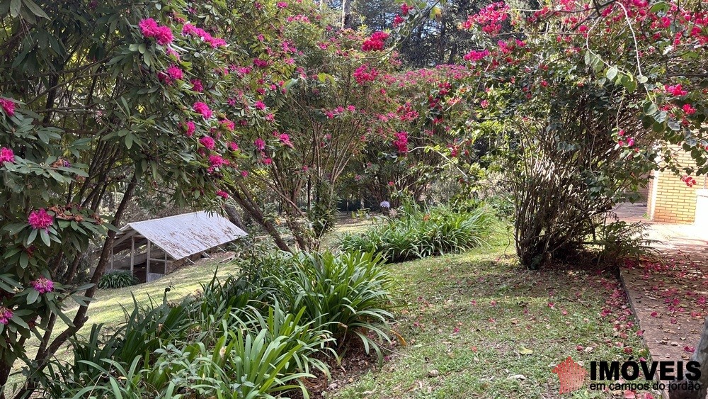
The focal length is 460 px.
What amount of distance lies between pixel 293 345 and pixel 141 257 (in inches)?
427

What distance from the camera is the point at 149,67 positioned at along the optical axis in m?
2.49

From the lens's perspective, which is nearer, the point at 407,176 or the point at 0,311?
the point at 0,311

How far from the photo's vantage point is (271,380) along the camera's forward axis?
2744mm

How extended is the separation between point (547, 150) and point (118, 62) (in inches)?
158

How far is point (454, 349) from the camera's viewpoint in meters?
3.46

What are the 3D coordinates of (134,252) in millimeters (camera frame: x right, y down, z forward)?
(-5666, 1369, 11891)

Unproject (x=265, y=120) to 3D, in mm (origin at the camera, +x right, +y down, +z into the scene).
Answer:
(-822, -733, 4266)

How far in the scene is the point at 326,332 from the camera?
354cm

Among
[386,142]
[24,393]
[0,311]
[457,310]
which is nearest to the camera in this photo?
[0,311]

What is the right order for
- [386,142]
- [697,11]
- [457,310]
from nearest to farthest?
[697,11] → [457,310] → [386,142]

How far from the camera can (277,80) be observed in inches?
191

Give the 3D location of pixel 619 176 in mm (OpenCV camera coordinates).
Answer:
(2170, -191, 3766)

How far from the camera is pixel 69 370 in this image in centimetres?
304

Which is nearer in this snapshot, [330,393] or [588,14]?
[330,393]

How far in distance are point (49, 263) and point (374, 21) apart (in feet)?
77.9

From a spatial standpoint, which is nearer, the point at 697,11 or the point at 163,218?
the point at 697,11

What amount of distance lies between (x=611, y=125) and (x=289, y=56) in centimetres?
333

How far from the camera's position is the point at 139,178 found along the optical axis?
2.54 metres

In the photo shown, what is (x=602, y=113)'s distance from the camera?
4098 millimetres

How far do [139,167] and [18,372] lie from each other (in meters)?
1.60

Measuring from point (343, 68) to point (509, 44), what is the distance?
3.27 meters

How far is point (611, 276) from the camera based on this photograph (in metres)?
4.63
